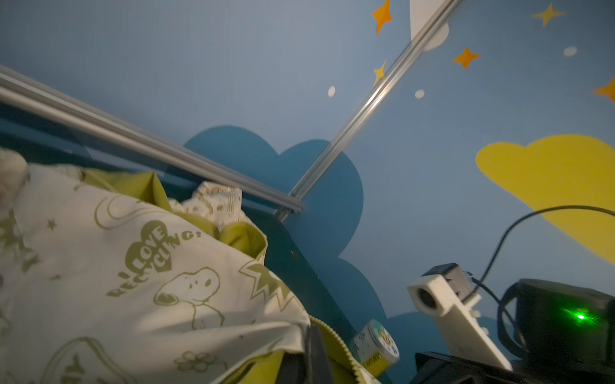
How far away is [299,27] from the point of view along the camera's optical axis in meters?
0.422

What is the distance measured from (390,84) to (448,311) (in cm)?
66.1

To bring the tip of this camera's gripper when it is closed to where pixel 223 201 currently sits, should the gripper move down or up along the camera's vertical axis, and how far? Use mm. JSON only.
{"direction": "up", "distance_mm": 69}

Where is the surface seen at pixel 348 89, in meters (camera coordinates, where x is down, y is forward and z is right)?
(-0.321, 0.608, 0.132)

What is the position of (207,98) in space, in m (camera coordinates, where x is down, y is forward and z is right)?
(-0.203, 0.414, -0.182)

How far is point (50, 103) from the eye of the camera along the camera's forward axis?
27.1cm

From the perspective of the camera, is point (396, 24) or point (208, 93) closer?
point (208, 93)

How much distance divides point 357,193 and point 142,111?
56.9 centimetres

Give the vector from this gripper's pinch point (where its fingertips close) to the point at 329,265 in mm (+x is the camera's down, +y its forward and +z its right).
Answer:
(117, 614, 91)

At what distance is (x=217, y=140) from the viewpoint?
0.481 m

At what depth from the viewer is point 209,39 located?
0.358 meters

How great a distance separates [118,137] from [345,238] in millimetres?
588

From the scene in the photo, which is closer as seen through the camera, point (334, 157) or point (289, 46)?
point (289, 46)

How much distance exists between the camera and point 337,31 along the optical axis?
474 mm

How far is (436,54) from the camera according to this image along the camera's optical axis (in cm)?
63.1

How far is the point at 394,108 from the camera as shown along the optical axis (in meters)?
0.673

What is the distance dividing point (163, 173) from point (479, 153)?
75.0 centimetres

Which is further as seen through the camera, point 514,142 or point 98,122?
point 514,142

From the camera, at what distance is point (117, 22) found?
0.952 ft

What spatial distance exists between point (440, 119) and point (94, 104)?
0.763 m

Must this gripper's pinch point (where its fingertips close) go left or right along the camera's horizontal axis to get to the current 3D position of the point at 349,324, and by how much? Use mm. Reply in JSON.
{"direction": "right", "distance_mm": 131}

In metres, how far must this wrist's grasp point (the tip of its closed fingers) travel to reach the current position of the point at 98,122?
0.398

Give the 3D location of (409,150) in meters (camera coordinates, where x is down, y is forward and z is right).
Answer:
(-0.166, 0.634, 0.317)

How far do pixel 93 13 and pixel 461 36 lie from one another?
0.815 m

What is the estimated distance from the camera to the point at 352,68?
1.848ft

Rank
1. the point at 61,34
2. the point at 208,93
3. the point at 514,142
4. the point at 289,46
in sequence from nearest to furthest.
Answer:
the point at 61,34
the point at 208,93
the point at 289,46
the point at 514,142

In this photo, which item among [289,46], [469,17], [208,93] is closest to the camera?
[208,93]
